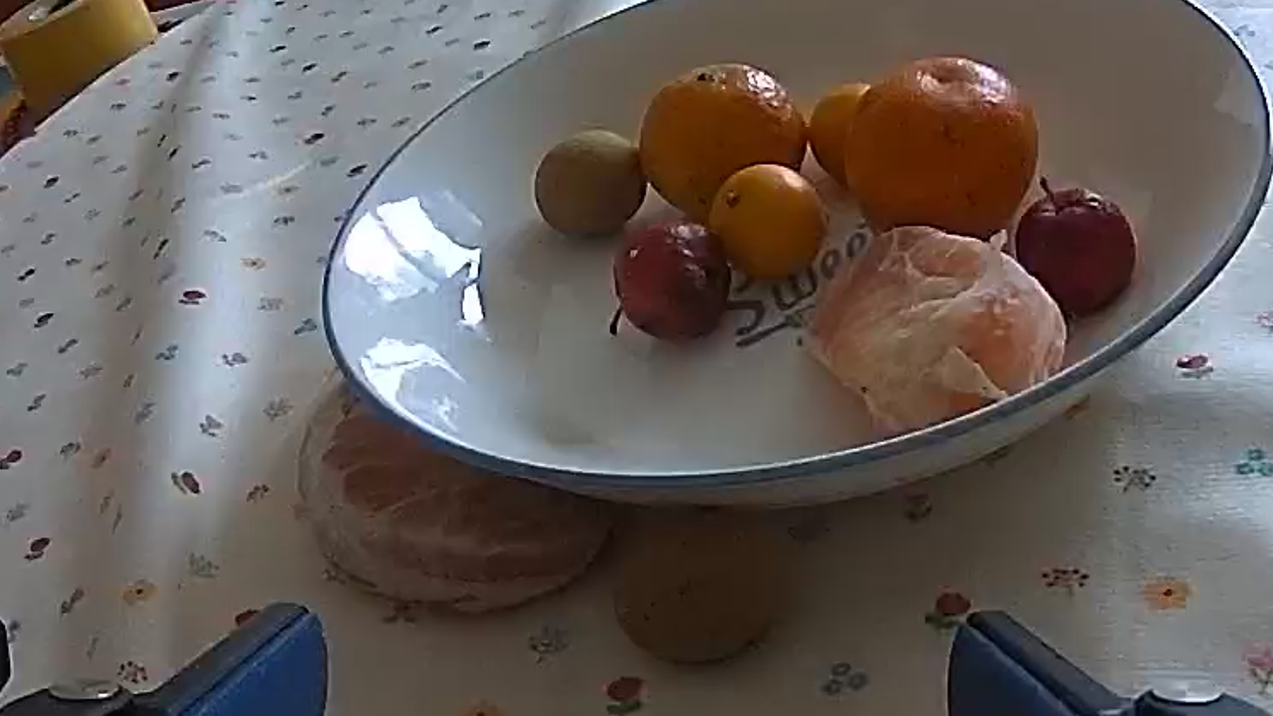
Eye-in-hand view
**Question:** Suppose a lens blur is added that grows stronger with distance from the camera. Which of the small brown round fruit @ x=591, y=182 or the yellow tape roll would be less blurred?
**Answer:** the small brown round fruit

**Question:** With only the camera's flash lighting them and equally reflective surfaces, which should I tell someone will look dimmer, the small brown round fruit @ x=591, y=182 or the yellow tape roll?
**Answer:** the yellow tape roll

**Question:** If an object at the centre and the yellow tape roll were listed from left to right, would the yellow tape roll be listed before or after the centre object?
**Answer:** before

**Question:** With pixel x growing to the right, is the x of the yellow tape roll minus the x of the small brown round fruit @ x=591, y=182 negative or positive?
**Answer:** negative

